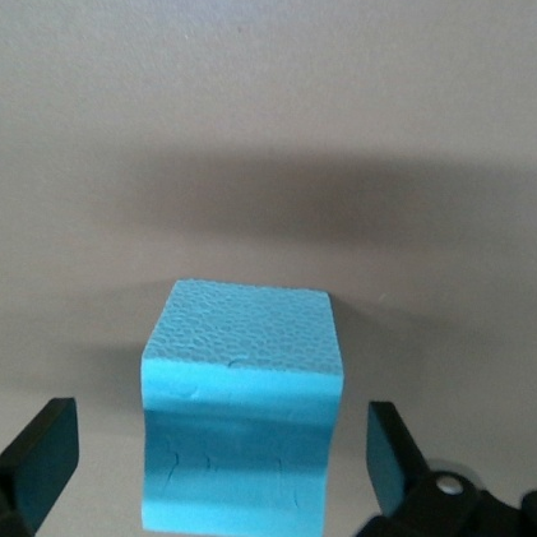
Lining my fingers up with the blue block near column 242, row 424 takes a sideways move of 0.6 cm right.
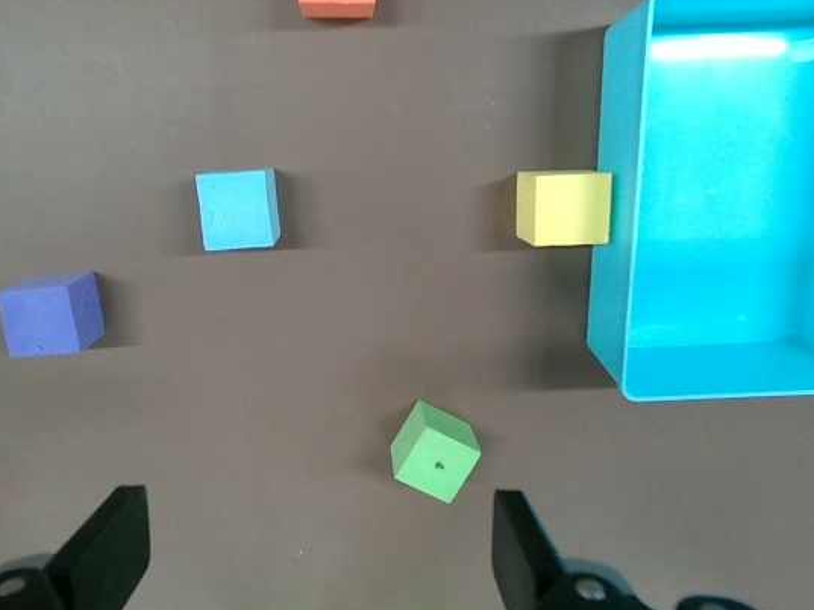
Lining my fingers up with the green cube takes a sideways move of 7.9 cm right.
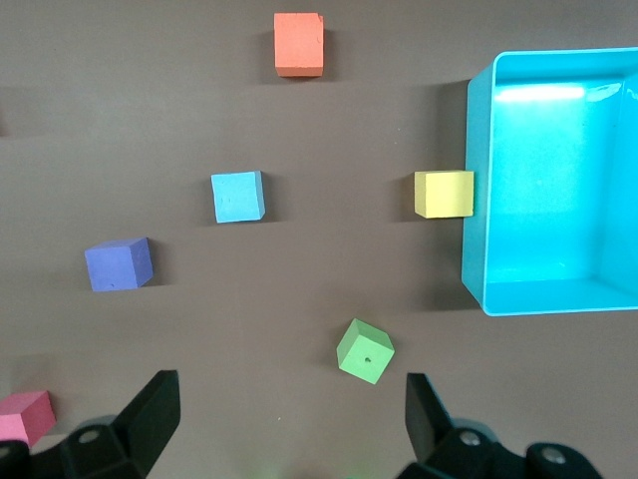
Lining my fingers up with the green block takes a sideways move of 7.7 cm right.
